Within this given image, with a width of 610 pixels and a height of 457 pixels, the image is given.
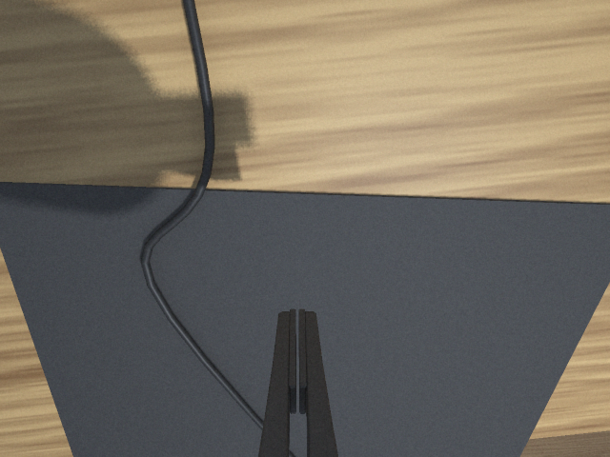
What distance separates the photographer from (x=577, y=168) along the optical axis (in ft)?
0.625

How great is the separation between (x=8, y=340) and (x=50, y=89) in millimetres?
149

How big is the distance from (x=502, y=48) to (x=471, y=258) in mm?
103

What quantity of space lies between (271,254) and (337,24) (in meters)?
0.110

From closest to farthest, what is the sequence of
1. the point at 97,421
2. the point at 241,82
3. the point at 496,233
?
1. the point at 241,82
2. the point at 496,233
3. the point at 97,421

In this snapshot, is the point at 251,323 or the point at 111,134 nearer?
the point at 111,134

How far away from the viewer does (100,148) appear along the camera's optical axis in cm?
17.4

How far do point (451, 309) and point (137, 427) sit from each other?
0.215 metres

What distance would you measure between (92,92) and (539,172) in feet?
0.678

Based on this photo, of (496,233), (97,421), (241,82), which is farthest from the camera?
(97,421)

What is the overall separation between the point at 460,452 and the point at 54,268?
0.298 m

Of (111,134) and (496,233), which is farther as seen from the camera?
(496,233)

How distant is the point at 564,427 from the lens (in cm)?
28.7

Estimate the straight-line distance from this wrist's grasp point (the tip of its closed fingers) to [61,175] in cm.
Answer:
13.3

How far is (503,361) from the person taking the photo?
0.813 feet

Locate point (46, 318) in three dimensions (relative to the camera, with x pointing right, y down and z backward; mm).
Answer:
(-141, 49, -213)

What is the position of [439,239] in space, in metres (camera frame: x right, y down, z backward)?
(0.070, 0.006, -0.203)

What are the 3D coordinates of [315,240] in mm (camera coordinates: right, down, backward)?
(6, 6, -199)

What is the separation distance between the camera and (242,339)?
22.8 centimetres

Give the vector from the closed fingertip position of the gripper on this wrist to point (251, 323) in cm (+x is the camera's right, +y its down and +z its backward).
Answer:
(-2.8, 2.4, -9.8)

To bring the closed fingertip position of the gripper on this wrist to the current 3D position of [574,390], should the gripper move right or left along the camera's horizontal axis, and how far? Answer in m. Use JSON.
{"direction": "right", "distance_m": 0.187}

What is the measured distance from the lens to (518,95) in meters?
0.173

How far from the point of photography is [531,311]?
229 millimetres

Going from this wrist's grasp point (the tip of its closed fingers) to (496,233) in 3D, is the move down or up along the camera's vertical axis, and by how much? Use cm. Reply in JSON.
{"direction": "up", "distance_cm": 2.8}

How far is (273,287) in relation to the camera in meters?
0.211

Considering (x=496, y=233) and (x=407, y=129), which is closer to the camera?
(x=407, y=129)

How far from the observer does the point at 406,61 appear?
0.537ft
